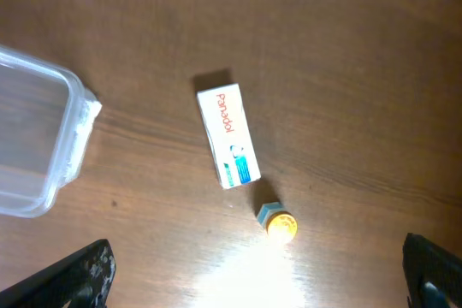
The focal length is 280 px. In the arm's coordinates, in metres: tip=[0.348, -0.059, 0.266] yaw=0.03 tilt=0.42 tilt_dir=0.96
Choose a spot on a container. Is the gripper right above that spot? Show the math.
Container: pixel (38, 108)
Where the gripper would land: (193, 159)
Gap right in the picture ≈ -0.176 m
Gap up in the picture ≈ 0.063 m
Picture right, in the arm's axes = (cos(yaw), sin(yaw)) = (cos(0.03), sin(0.03)) = (1.000, 0.030)
Picture up, in the arm's axes = (-sin(yaw), cos(yaw)) = (-0.030, 1.000)
Move = gap right × picture right + gap up × picture up = -0.176 × (1.000, 0.030) + 0.063 × (-0.030, 1.000) = (-0.178, 0.058) m
New position = tip + move = (0.348, -0.059) + (-0.178, 0.058) = (0.170, -0.001) m
Length of the move = √((-0.178)² + 0.058²) = 0.187 m
Lined up (within 0.02 m)? 0.187 ≥ 0.02, so no
